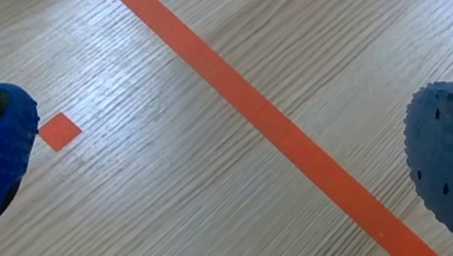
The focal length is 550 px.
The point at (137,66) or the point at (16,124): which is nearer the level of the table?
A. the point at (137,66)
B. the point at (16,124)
A
